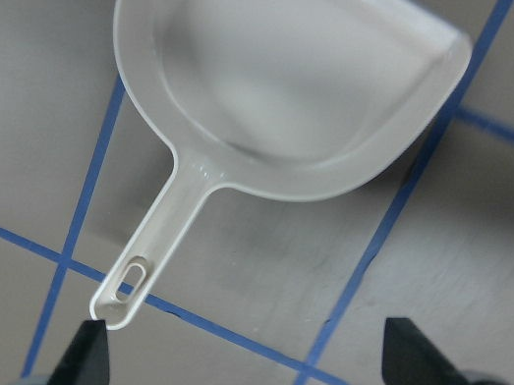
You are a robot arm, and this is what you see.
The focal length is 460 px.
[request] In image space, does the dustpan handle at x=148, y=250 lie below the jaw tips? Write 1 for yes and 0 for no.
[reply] 0.
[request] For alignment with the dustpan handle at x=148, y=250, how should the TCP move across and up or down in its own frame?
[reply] 2.5 in to the left, then 1.2 in down.
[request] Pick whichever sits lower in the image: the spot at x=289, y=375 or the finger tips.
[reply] The spot at x=289, y=375.
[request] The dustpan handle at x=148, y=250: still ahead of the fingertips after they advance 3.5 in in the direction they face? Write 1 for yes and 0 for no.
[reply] 1
